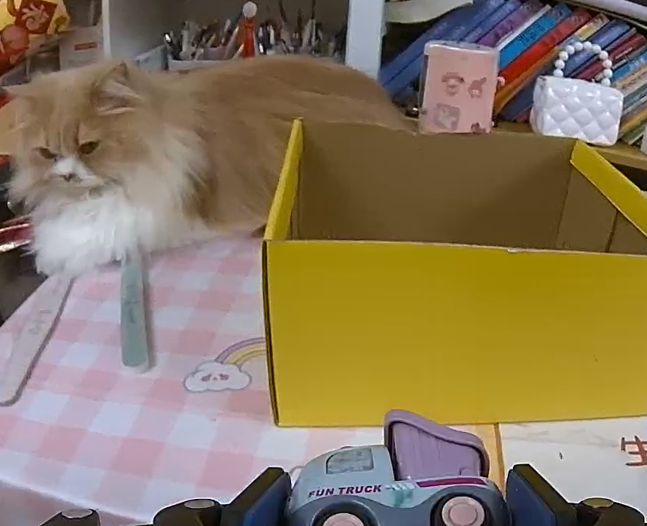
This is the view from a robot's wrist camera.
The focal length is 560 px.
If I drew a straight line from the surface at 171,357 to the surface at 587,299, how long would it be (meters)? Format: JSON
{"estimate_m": 0.259}
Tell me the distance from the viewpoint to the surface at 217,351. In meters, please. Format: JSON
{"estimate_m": 0.368}
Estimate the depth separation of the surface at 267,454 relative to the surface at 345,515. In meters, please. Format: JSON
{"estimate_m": 0.171}
